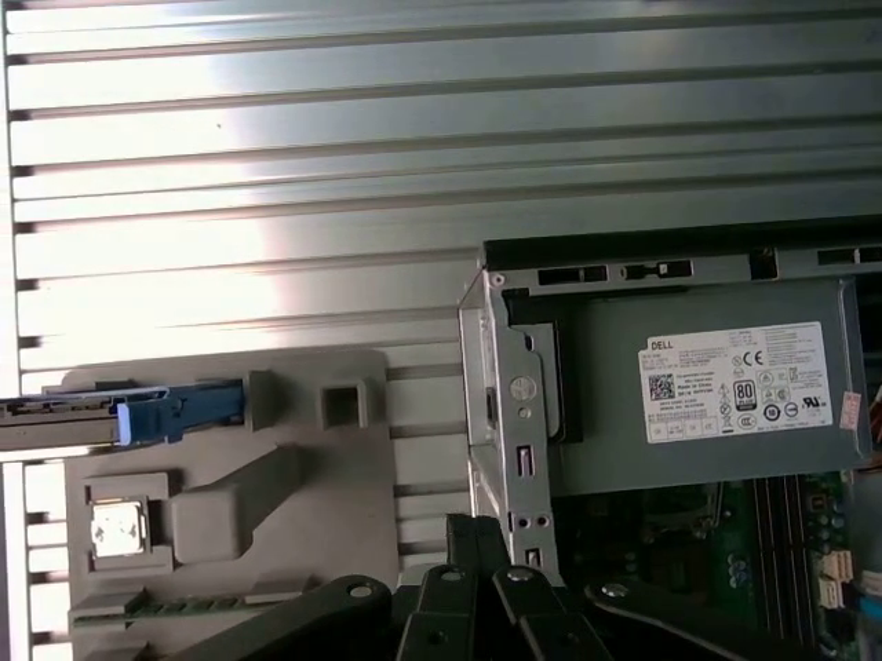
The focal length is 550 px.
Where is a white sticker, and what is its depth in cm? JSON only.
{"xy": [689, 412], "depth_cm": 21.8}
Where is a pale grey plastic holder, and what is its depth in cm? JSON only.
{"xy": [324, 455], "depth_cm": 36.5}
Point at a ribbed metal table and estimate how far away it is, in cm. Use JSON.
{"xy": [414, 137], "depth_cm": 38.0}
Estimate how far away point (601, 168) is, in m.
0.383
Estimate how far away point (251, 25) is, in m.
0.381
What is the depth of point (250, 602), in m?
0.339
